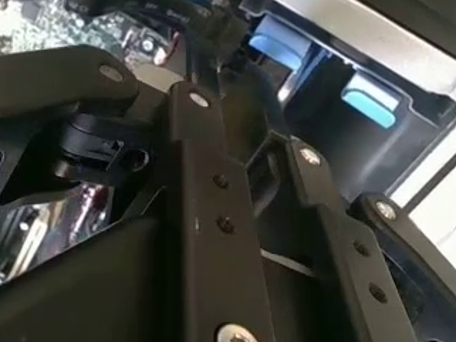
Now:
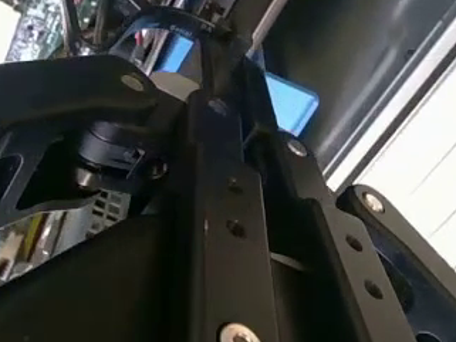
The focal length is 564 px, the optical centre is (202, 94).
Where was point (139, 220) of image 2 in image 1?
on the gripper
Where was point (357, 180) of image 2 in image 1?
hidden
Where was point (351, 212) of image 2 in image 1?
on the gripper
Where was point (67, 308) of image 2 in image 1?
on the gripper
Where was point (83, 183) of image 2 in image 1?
on the gripper
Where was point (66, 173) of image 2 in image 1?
on the gripper
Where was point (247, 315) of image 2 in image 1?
on the gripper
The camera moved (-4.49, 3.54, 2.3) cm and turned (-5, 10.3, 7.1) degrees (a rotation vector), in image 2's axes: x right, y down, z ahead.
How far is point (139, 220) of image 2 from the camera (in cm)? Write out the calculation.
Same point in image 1: it moves with the camera, so can't triangulate
Estimated depth ≈ 8.6 cm
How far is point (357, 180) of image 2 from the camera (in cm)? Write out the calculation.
Same point in image 1: hidden, so can't triangulate
Estimated depth ≈ 18.7 cm
